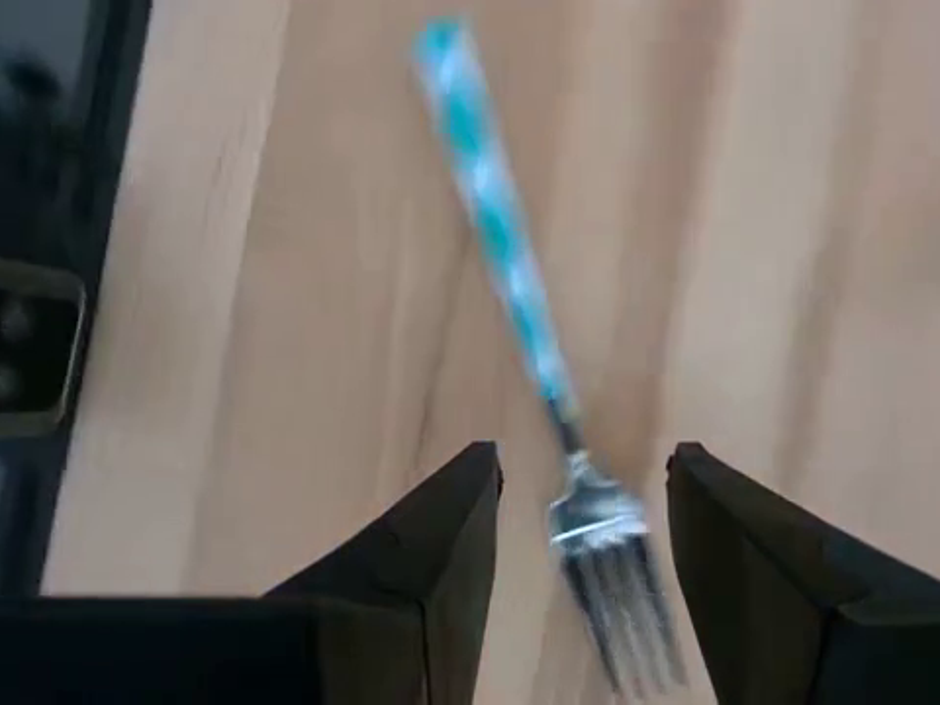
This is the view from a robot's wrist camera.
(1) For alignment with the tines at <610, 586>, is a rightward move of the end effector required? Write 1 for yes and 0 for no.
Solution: 1
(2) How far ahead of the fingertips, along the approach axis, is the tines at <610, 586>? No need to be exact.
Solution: 6 cm
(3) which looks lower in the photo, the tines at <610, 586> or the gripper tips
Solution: the tines at <610, 586>
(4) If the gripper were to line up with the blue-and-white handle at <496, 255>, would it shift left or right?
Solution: left
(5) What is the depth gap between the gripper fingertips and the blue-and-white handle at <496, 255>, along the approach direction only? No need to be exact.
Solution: 10 cm
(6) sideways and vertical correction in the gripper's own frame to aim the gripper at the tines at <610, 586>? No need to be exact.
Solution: 2 cm right, then 8 cm down
